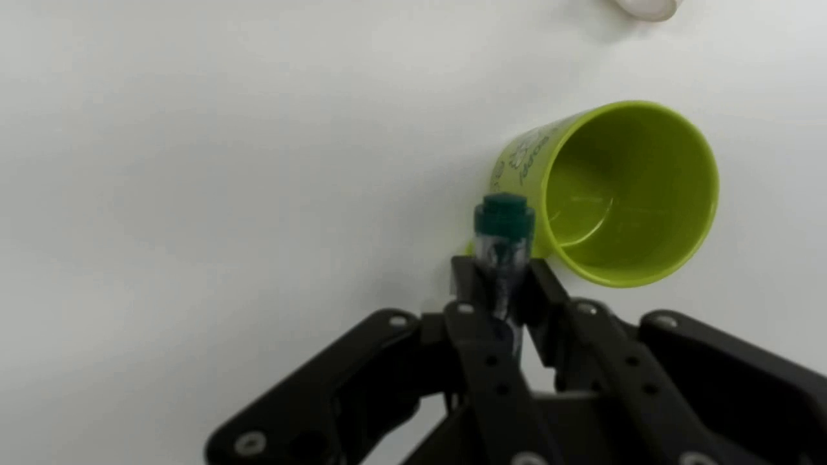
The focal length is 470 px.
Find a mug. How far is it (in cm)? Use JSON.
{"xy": [636, 194], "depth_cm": 27.6}
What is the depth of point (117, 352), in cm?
29.7
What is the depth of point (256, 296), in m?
0.301
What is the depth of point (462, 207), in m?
0.308
